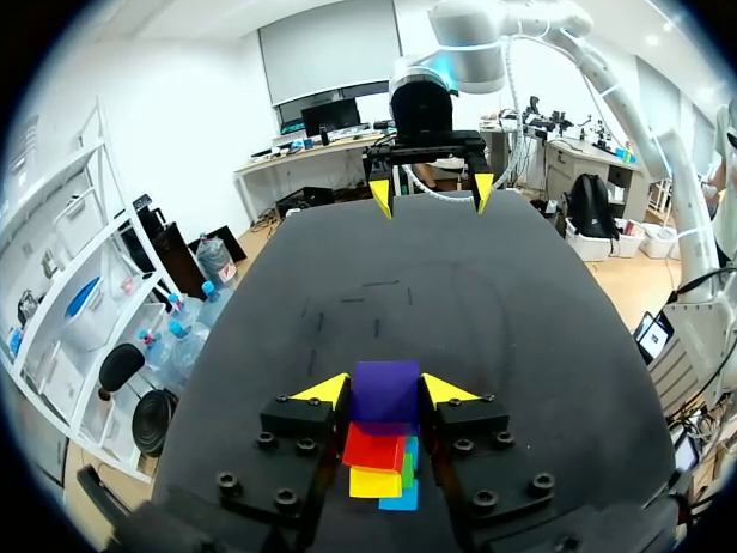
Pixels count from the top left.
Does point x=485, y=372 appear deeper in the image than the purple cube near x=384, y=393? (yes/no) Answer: yes
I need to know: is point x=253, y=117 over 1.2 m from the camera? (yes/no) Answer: yes
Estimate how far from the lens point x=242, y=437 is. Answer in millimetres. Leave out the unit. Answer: 230
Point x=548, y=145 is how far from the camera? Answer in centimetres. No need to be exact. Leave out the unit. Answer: 144
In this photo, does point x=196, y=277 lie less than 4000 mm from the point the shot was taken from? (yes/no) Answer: yes
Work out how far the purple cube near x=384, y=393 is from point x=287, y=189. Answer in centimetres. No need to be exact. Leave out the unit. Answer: 352
